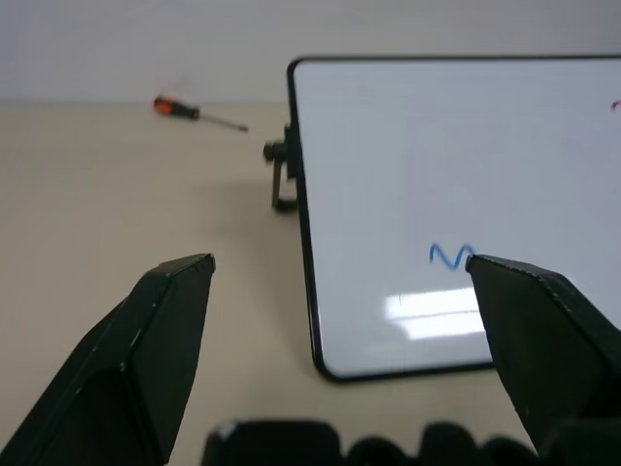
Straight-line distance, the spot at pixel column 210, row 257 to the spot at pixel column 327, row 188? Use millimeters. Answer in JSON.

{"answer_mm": 130}

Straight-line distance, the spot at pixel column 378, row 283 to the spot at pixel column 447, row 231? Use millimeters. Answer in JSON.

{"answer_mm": 52}

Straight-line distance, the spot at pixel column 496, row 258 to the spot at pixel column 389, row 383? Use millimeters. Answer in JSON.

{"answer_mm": 115}

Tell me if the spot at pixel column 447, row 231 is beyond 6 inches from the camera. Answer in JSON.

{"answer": true}

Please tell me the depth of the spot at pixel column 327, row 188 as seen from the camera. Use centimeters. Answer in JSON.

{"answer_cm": 22.4}

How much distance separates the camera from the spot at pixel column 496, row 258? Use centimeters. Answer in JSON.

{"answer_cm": 9.7}

